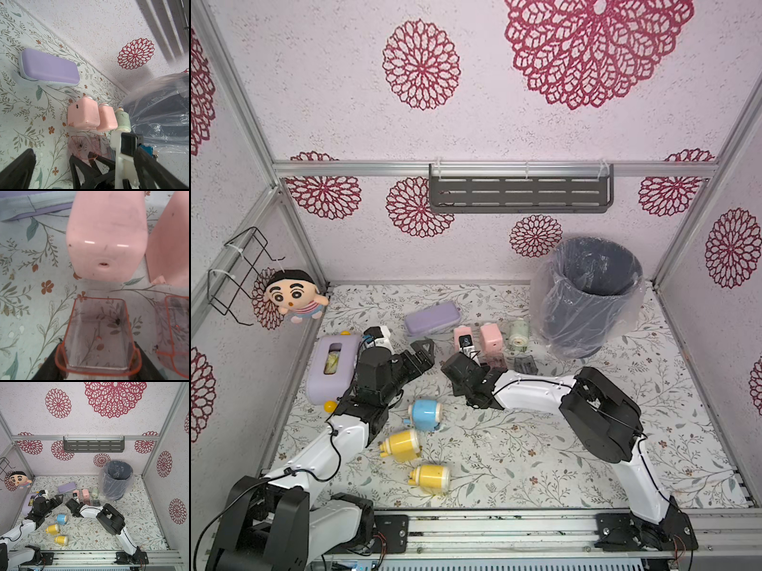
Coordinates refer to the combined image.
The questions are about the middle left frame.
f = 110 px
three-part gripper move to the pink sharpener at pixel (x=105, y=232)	Right 0.4 centimetres, then up 8.5 centimetres, then forward 1.3 centimetres.
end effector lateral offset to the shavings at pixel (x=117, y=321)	Right 2.2 centimetres.
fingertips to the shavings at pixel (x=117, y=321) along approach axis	3.8 centimetres.
